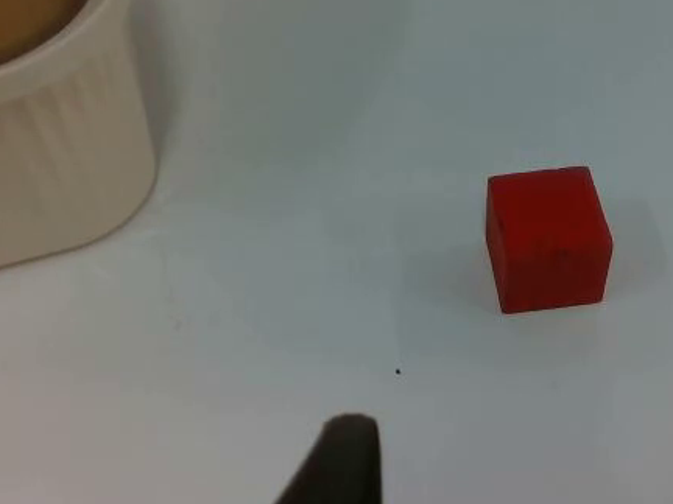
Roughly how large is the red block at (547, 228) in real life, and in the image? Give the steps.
Real size ≈ 6.8 cm
Edges: (541, 169), (557, 308)
Size in pixels = sqrt((557 - 541)^2 + (308 - 169)^2) = 140 px
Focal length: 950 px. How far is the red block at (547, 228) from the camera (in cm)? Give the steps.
Depth = focal length * real size / size in pixels = 950 * 6.8 / 140 = 46.1 cm
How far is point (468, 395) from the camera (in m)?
0.434
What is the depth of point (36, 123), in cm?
43.0
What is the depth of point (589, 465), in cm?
41.0
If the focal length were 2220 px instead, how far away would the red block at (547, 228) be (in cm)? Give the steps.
Depth = focal length * real size / size in pixels = 2220 * 6.8 / 140 = 107.8 cm
